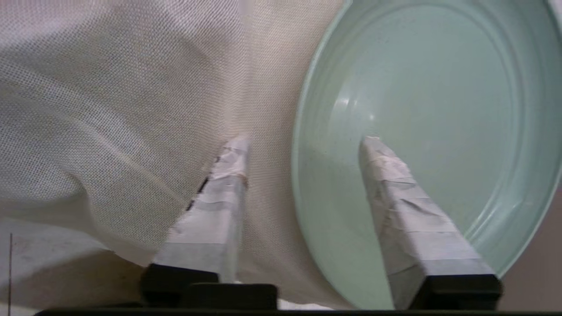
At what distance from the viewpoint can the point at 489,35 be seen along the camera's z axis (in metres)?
0.178

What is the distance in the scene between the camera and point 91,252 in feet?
1.747

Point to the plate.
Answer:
[434, 123]

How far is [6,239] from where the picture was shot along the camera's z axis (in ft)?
1.552

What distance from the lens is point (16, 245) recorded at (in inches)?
18.90

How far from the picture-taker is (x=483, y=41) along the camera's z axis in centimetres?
17.9

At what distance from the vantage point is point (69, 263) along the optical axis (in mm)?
520

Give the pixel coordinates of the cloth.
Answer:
(113, 100)

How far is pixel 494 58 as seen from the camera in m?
0.185

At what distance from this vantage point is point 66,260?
0.517 metres
